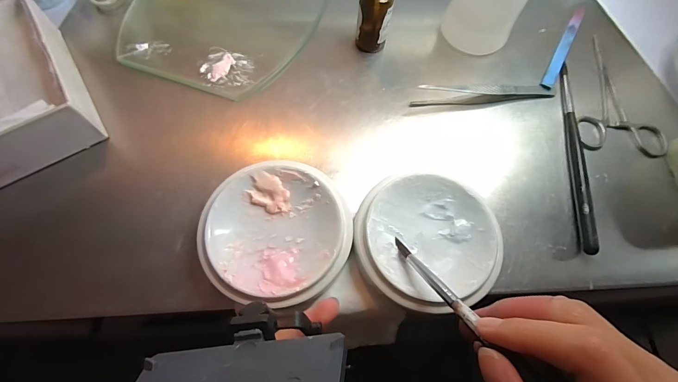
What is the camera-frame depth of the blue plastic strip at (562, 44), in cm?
29.6
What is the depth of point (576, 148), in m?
0.25
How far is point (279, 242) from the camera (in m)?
0.20
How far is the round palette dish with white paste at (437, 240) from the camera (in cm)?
21.4
